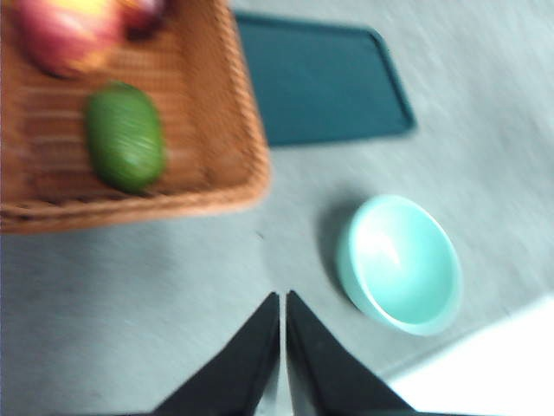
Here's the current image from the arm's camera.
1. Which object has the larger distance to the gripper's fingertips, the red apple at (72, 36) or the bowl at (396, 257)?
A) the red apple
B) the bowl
B) the bowl
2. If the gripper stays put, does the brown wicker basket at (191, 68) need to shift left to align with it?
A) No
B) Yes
A) No
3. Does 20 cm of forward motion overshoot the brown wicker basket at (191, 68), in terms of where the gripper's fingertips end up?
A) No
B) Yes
A) No
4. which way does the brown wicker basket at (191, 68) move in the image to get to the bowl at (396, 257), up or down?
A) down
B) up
A) down
